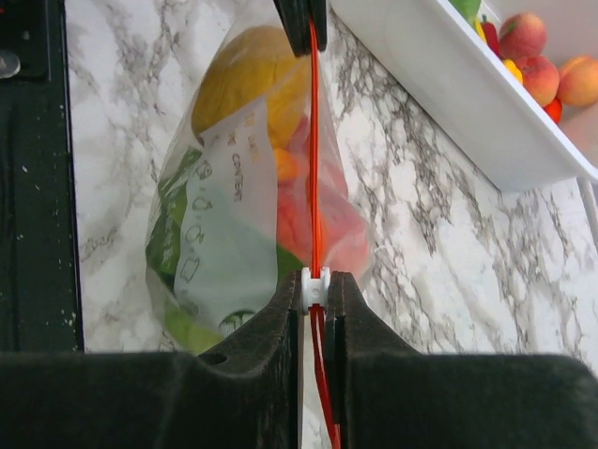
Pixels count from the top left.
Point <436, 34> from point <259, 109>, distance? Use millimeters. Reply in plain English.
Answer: The distance from point <436, 34> to point <259, 109> is 324 millimeters.
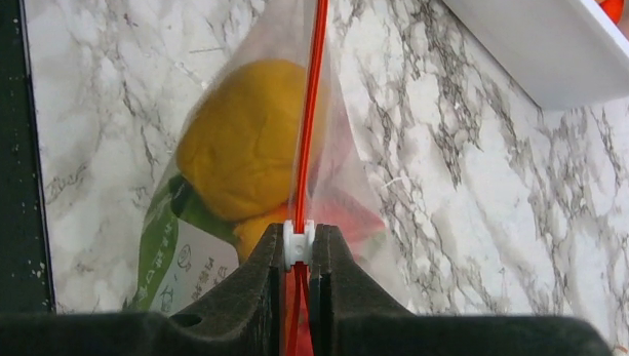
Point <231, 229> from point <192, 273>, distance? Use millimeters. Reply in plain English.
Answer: The distance from point <231, 229> to point <192, 273> is 24 millimeters.
